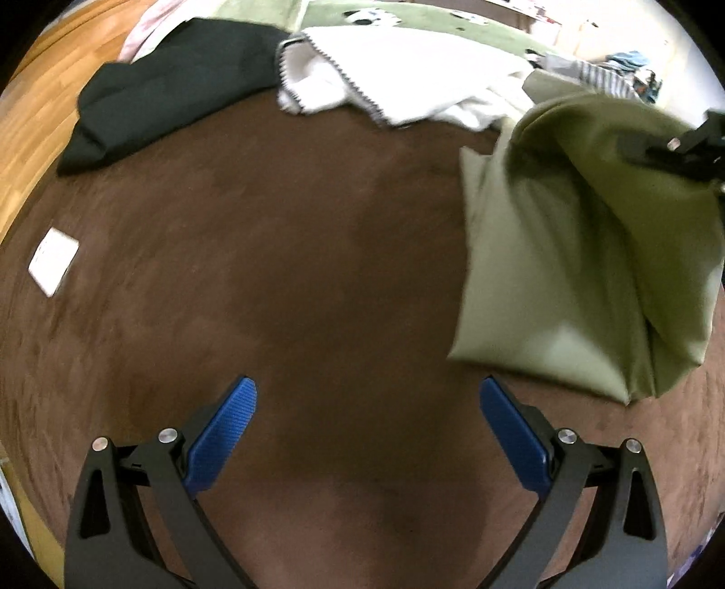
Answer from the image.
Query: Which is the more faraway one, the spot at pixel 243,262 or the spot at pixel 365,449?
[A] the spot at pixel 243,262
[B] the spot at pixel 365,449
Result: [A] the spot at pixel 243,262
Query: How much distance separates the camera from the spot at pixel 140,187?
[A] 9.7 in
[B] 19.7 in
Result: [A] 9.7 in
Query: Which has the lower depth value, the spot at pixel 396,494 or the spot at pixel 164,246?
[A] the spot at pixel 164,246
[B] the spot at pixel 396,494
Result: [B] the spot at pixel 396,494
Query: How far is the spot at pixel 173,359 away from the spot at pixel 140,187?
[A] 2.2 in
[B] 21.0 in
[C] 4.6 in
[D] 9.9 in
Result: [D] 9.9 in
